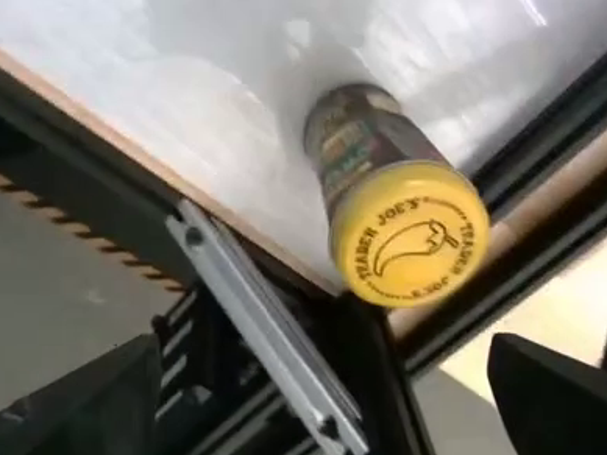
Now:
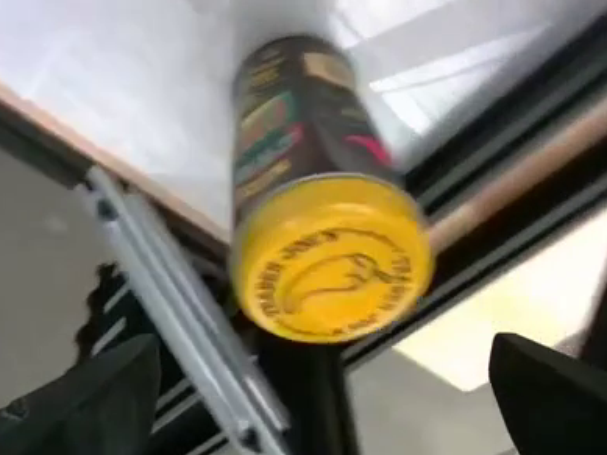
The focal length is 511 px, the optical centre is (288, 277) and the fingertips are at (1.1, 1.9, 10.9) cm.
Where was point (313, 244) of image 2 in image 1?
[399, 211]
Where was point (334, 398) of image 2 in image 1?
[403, 395]
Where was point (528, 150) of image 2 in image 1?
[548, 174]
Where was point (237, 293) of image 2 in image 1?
[337, 266]
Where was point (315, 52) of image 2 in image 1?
[374, 93]
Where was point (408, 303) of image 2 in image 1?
[473, 267]
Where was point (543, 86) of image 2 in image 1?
[550, 124]
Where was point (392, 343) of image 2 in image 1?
[443, 359]
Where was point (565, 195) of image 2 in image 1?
[585, 215]
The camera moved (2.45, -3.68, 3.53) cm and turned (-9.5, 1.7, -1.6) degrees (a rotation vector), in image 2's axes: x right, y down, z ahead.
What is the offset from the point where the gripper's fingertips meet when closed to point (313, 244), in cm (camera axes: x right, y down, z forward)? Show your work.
Match in image 1: (399, 211)
Lens distortion: small
Corrected for the turn = (399, 211) rotated by (9.5, -1.7, 1.6) degrees = (390, 126)
Parallax in y = 126 - 244 = -118 px
Pixels from centre = 126 - 277 = -151 px
Depth = (focal length * move down - pixels from centre * move ahead) / parallax = (511 * (-3.68) - (-151) * 3.53) / (-118) = (-1880.48 - (-533.03)) / (-118) = -1347.45 / (-118) = 11.4 cm
Right of the camera = (x - centre x) * depth / focal length = (313 - 288) * 11.4 / 511 = 0.6 cm
Down from the camera = (y - centre y) * depth / focal length = (244 - 277) * 11.4 / 511 = -0.7 cm
From the fingertips = (right, down, depth) - fingertips = (0.6, -0.7, 11.4) - (1.1, 1.9, 10.9) = (-0.5, -2.6, 0.5) cm
Is that point where the fingertips would close? no
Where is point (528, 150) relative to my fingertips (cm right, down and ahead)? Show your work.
Match in image 1: (548, 174)
Lens distortion: small
Corrected for the turn = (548, 174) rotated by (9.5, -1.7, 1.6) degrees = (545, 92)
Parallax in y = 92 - 150 = -58 px
Pixels from centre = 92 - 277 = -185 px
Depth = (focal length * move down - pixels from centre * move ahead) / parallax = (511 * (-3.68) - (-185) * 3.53) / (-58) = (-1880.48 - (-653.05)) / (-58) = -1227.43 / (-58) = 21.2 cm
Right of the camera = (x - centre x) * depth / focal length = (528 - 288) * 21.2 / 511 = 10.0 cm
Down from the camera = (y - centre y) * depth / focal length = (150 - 277) * 21.2 / 511 = -5.3 cm
From the fingertips = (right, down, depth) - fingertips = (10.0, -5.3, 21.2) - (1.1, 1.9, 10.9) = (8.9, -7.2, 10.3) cm
Is that point where the fingertips would close? no
